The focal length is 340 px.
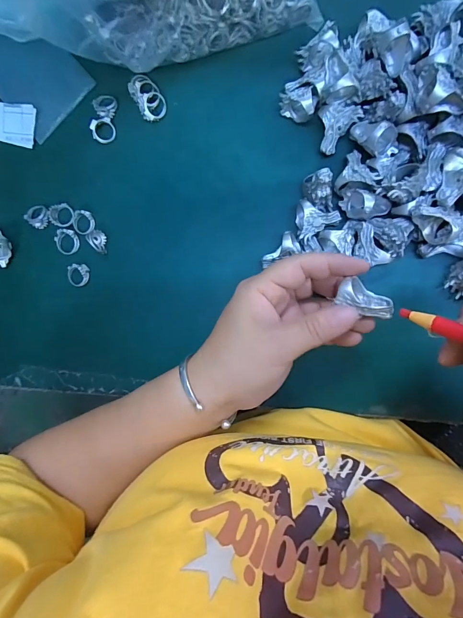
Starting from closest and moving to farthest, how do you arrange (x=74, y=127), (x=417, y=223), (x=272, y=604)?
(x=272, y=604), (x=417, y=223), (x=74, y=127)

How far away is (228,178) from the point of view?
30.5 centimetres

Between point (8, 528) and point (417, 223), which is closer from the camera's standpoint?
point (8, 528)

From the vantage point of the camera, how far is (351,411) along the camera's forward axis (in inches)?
11.38

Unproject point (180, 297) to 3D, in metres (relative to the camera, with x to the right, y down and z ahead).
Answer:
(-0.048, -0.011, 0.315)

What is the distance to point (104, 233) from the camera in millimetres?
319

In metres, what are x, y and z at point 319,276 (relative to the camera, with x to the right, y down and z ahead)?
(0.057, -0.021, 0.216)

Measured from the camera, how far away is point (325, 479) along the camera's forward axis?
20.3cm

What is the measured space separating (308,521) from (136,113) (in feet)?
1.141

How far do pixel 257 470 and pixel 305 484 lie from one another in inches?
1.17

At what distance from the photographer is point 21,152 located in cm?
32.7

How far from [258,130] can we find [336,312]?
0.188 meters

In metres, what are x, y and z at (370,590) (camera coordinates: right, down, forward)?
(0.062, 0.125, 0.149)

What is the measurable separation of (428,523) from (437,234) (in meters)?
0.206

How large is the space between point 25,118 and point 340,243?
31.7 cm

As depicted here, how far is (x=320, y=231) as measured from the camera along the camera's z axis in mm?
278

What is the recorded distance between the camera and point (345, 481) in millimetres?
201

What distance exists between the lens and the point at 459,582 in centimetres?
15.1

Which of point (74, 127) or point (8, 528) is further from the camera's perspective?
point (74, 127)

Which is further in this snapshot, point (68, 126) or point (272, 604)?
point (68, 126)

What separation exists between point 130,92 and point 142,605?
0.358 m

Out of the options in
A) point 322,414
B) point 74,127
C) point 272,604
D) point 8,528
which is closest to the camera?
point 272,604

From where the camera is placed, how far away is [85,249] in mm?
323
